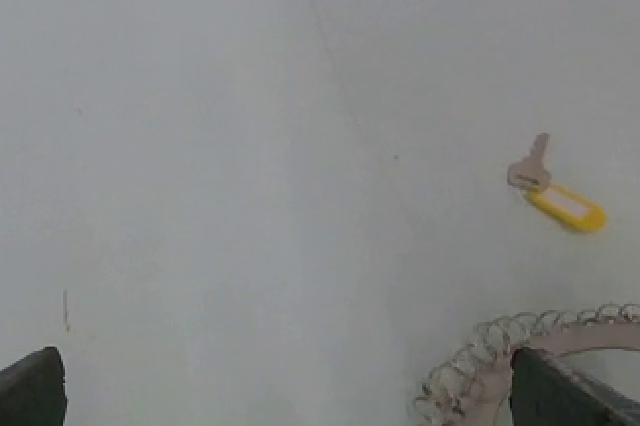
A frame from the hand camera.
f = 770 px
(1) In a vertically flipped version of this photo, is the yellow-tagged key at (556, 205) on the right or left?
(A) left
(B) right
Solution: (B) right
(2) Suppose I mirror this picture across its vertical axis. Would the yellow-tagged key at (556, 205) then appear on the right or left?
(A) right
(B) left
Solution: (B) left
